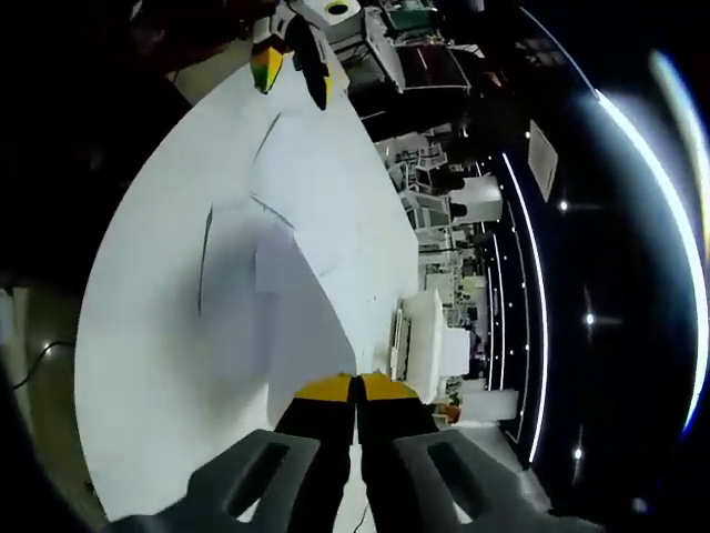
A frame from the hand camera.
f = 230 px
How far is it from the surface at 412,138 over to the surface at 537,332? Measure in millimetres.
Roughly 4942 mm
Is the camera closer to the surface at 476,394 than to the surface at 240,400? Answer yes or no.
No
How far does the surface at 337,234 lie from the point of view of this shot? Measure in millimetres.
Roughly 485 mm
Estimate how far the surface at 311,144 lies from the surface at 476,394 in the physical scene. Measure in millimetres.
Roughly 5754 mm
If I'm looking through this camera, how far away is the surface at 311,144? Measure in millimetres.
Roughly 407 mm
